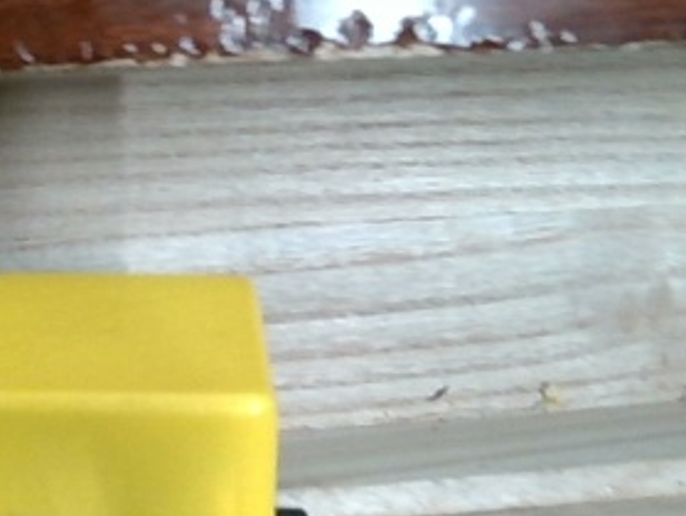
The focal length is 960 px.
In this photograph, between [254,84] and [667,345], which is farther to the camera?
[667,345]

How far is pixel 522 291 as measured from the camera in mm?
273

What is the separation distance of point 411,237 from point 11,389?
6.07 inches

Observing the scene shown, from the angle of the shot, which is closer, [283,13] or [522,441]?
[283,13]

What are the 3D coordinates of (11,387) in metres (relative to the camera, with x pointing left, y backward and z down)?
(0.045, -0.125, 0.018)

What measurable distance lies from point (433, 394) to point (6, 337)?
152 mm

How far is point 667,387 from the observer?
0.935 feet

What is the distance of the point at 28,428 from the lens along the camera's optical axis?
124 mm

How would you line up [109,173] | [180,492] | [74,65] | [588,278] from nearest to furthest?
[180,492], [74,65], [109,173], [588,278]

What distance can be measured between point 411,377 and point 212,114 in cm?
9.0

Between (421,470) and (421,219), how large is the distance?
6.7cm

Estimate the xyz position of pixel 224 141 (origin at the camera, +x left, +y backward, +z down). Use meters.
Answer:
(0.031, -0.248, -0.031)

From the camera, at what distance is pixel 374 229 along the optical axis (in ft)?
0.856

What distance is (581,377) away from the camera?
28.0 centimetres

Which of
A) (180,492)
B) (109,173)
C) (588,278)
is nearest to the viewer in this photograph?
(180,492)

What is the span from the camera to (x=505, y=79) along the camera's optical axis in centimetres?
26.4

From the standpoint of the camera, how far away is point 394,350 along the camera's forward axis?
266 mm

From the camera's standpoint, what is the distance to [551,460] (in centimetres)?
24.5

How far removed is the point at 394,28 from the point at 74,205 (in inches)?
4.40

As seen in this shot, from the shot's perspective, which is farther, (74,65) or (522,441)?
(522,441)

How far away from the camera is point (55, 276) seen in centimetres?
16.6

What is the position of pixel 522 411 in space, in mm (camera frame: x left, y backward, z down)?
(-48, -276, 42)
